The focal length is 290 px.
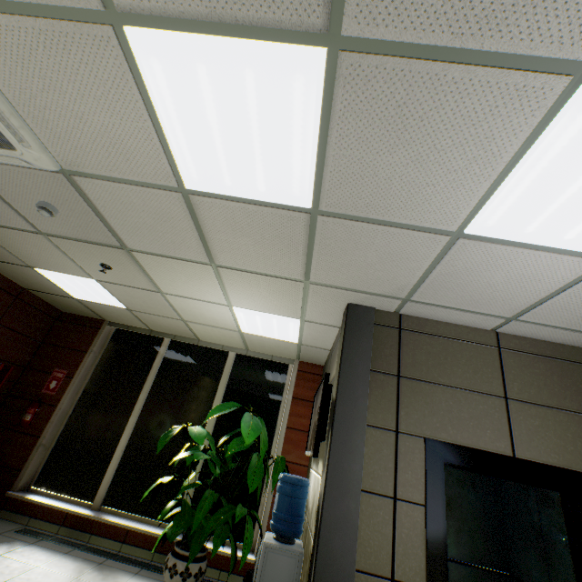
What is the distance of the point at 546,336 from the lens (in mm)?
2955

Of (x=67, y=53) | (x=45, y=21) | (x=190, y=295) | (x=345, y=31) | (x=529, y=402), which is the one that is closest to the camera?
(x=345, y=31)

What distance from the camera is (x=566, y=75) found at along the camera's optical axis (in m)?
1.17

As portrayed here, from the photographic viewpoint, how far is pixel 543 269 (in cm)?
214

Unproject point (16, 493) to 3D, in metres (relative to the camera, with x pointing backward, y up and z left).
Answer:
(-4.53, -3.15, 4.27)

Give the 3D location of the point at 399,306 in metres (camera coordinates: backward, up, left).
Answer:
(-3.05, -0.16, -1.14)

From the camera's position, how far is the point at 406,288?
2721mm

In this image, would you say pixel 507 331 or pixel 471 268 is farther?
pixel 507 331

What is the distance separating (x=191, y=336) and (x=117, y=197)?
3719mm

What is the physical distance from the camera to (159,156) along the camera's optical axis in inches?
77.1

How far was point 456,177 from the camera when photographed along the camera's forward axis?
165 centimetres

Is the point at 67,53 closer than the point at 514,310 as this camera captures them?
Yes

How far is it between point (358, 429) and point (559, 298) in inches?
78.5

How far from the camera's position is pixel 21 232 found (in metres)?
3.33

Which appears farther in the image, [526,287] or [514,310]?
[514,310]

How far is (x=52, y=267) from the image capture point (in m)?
4.07

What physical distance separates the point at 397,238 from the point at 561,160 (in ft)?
3.09

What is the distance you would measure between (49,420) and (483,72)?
7051 mm

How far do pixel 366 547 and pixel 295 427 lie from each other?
2.92m

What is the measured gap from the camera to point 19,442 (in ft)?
16.1

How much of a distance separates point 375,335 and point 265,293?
1.30 metres

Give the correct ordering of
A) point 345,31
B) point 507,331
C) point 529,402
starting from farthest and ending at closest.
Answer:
point 507,331 → point 529,402 → point 345,31

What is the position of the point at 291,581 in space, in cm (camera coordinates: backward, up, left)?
(-238, -237, 0)
